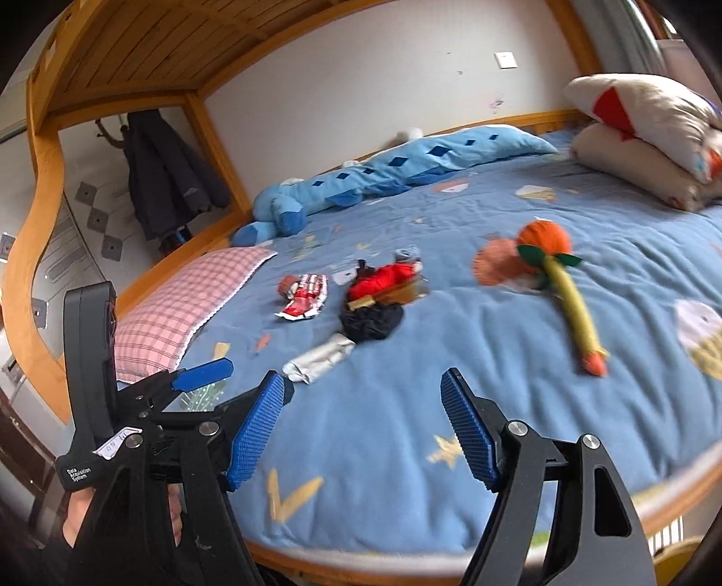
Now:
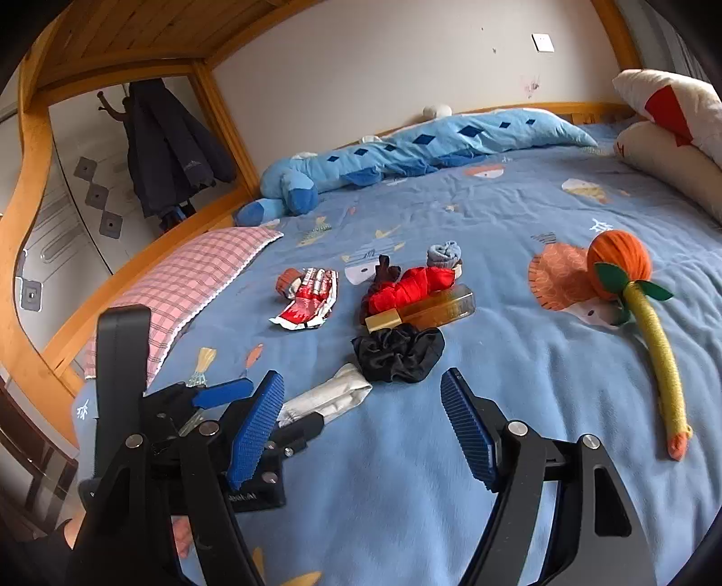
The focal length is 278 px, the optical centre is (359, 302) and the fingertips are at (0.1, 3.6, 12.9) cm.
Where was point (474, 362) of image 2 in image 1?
[425, 322]
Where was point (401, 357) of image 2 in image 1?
[373, 321]
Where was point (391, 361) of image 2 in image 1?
[366, 324]
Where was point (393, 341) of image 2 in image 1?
[368, 313]
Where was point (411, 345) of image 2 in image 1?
[380, 314]
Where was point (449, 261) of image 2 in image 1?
[409, 258]
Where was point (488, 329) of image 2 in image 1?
[438, 302]
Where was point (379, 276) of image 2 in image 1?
[359, 275]
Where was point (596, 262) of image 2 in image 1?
[519, 245]
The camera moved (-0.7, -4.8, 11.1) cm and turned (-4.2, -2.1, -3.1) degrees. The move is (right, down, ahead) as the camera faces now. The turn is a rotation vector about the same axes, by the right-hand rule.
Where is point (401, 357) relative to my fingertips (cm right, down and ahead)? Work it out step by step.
In image 1: (373, 321)
Lens distortion: small
Corrected for the turn = (373, 321) rotated by (4.2, 2.1, 3.1) degrees = (383, 302)
Shift in y = 302 − 357 = -55 px
Pixels from centre = 302 − 302 = 0 px
Depth = (focal length × move down − pixels from centre × move ahead) ÷ shift = (278 × (-4.8) − 0 × 11.1) ÷ (-55) = (-1334.4 − 0) ÷ (-55) = -1334.4 ÷ (-55) = 24.3 cm
Right of the camera = (x − centre x) × depth ÷ focal length = (401 − 359) × 24.3 ÷ 278 = 3.7 cm
Down from the camera = (y − centre y) × depth ÷ focal length = (357 − 302) × 24.3 ÷ 278 = 4.8 cm
Offset = (right, down, depth) − fingertips = (3.7, 4.8, 24.3) − (0.1, 3.6, 12.9) = (3.6, 1.2, 11.4) cm
Would closing now pinch that exact spot? no
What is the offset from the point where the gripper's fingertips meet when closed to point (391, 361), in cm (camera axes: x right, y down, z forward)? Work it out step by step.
In image 1: (366, 324)
Lens distortion: small
Corrected for the turn = (366, 324) rotated by (4.2, 2.1, 3.1) degrees = (376, 304)
Shift in y = 304 − 361 = -57 px
Pixels from centre = 304 − 302 = 2 px
Depth = (focal length × move down − pixels from centre × move ahead) ÷ shift = (278 × (-4.8) − 2 × 11.1) ÷ (-57) = (-1334.4 − 22.2) ÷ (-57) = -1356.6 ÷ (-57) = 23.8 cm
Right of the camera ≈ 2.8 cm
Down from the camera ≈ 5.2 cm
Offset = (right, down, depth) − fingertips = (2.8, 5.2, 23.8) − (0.1, 3.6, 12.9) = (2.7, 1.6, 10.9) cm
Would closing now pinch that exact spot? no
